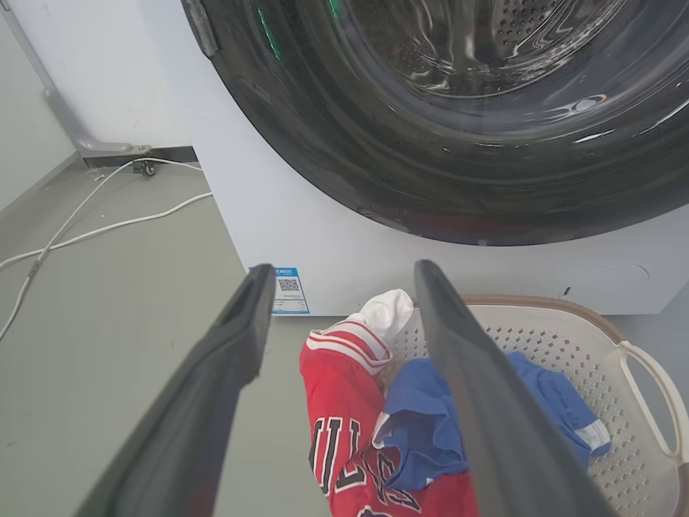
Prompt: how far between the metal hinge near column 199, row 26 and pixel column 471, row 209
(Unit: millimetres)
Response: 273 millimetres

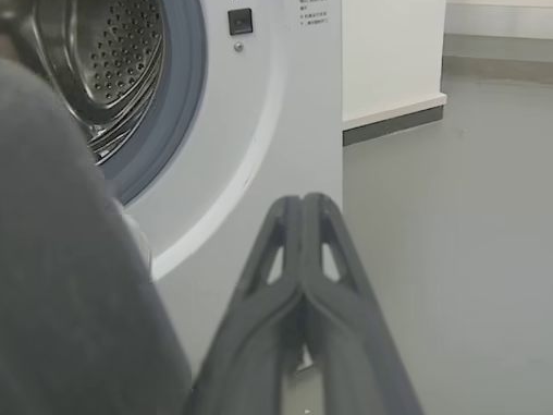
Prompt: how far between pixel column 238, row 221 and pixel column 433, row 334
(Unit: millimetres)
Response: 376 millimetres

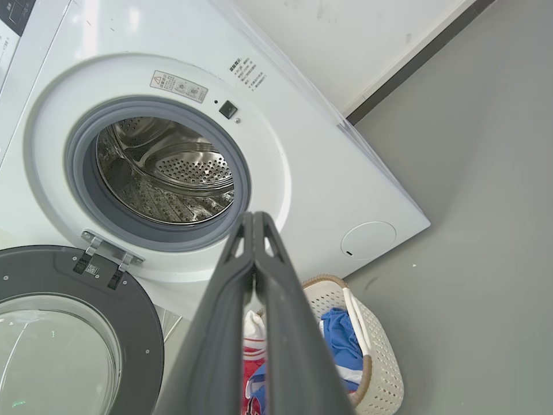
Prompt: how far between the door near column 21, row 334 and pixel column 367, row 276
(Unit: millimetres)
Response: 695 millimetres

